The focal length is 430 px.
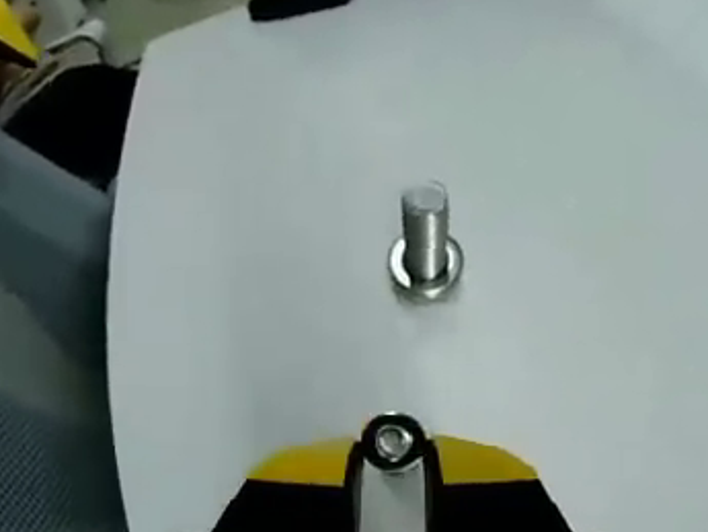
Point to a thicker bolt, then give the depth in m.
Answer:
(425, 243), 0.181 m

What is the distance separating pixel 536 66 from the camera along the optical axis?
0.305 metres

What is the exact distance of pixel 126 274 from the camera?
25.5cm

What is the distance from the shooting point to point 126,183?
0.982 ft

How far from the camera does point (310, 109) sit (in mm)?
307

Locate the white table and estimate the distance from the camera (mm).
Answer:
[674, 167], 238 mm

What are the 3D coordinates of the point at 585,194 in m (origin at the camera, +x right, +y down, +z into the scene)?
(0.142, -0.043, 0.238)

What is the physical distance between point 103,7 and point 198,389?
392.2cm

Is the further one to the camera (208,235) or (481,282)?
(208,235)

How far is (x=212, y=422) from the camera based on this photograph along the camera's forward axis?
0.201 m

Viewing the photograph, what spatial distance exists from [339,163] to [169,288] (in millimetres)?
133

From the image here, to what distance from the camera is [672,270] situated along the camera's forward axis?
0.667 ft

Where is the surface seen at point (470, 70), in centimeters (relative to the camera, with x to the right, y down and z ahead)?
(9.2, -15.4, 31.0)

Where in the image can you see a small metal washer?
(372,446)

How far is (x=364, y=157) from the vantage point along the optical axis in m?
0.275

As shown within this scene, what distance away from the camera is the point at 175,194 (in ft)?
0.932

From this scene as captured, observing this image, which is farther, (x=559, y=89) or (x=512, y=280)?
(x=559, y=89)

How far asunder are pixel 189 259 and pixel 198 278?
0.051 ft

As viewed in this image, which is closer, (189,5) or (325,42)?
(325,42)

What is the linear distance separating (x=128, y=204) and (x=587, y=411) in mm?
319
